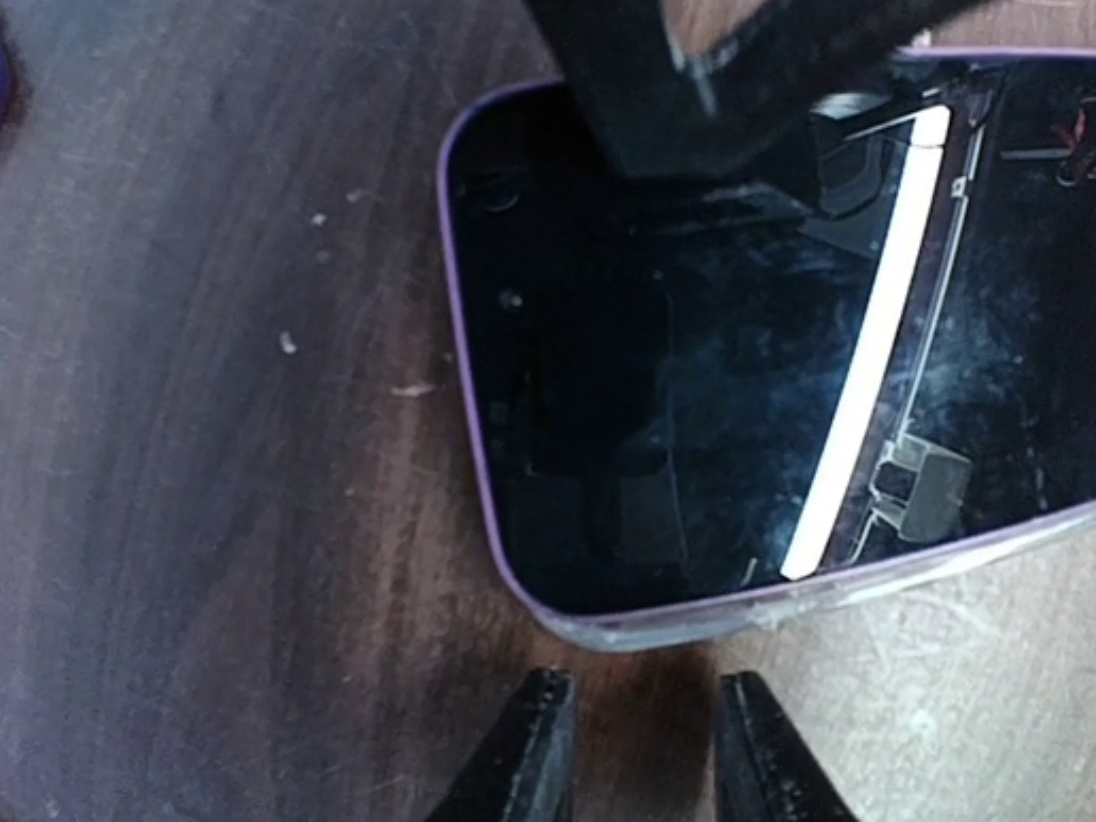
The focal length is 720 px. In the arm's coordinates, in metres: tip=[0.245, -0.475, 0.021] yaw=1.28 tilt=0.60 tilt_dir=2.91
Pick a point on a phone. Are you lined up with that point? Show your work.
Phone: pixel (973, 321)
Where the gripper would land if lowered straight down: (646, 685)
Gap right in the image: about 0.046 m
Gap up in the image: about 0.053 m
Image right, in the arm's axes = (cos(yaw), sin(yaw)) = (cos(1.28), sin(1.28)) = (0.287, 0.958)
Image up, in the arm's axes = (-sin(yaw), cos(yaw)) = (-0.958, 0.287)
Move = gap right * image right + gap up * image up = 0.046 * (0.287, 0.958) + 0.053 * (-0.958, 0.287) = (-0.038, 0.059) m
New position = tip + move = (0.245, -0.475) + (-0.038, 0.059) = (0.207, -0.416) m
Distance to move = sqrt((-0.038)^2 + 0.059^2) = 0.070 m
Lined up (within 0.02 m)? 0.070 >= 0.02, so no
